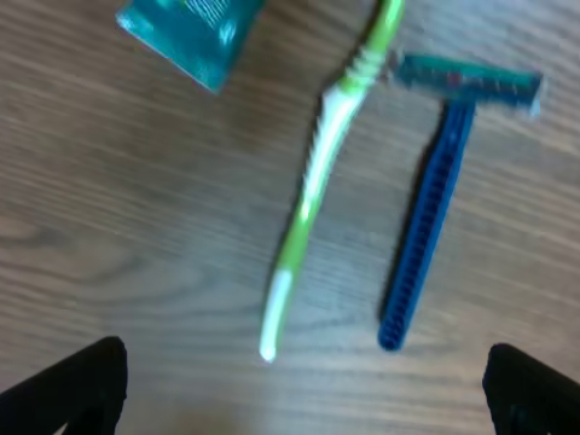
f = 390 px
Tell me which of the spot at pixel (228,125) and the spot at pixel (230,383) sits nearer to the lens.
The spot at pixel (228,125).
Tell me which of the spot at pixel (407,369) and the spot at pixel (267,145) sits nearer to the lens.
The spot at pixel (267,145).
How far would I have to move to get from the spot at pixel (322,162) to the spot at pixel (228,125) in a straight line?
3.5 centimeters.
